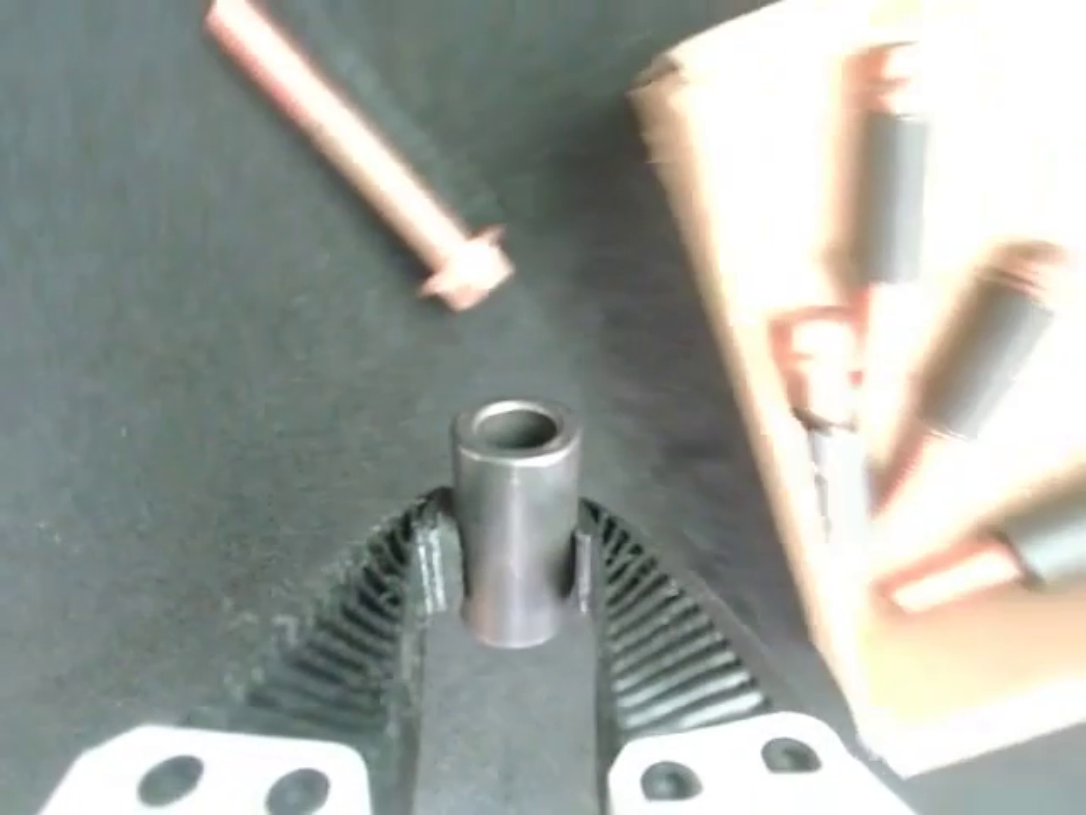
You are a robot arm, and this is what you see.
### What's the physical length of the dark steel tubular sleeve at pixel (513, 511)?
4.2 centimetres

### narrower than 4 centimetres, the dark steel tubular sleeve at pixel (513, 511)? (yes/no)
Yes

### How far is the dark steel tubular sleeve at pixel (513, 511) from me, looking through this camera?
11.8 centimetres

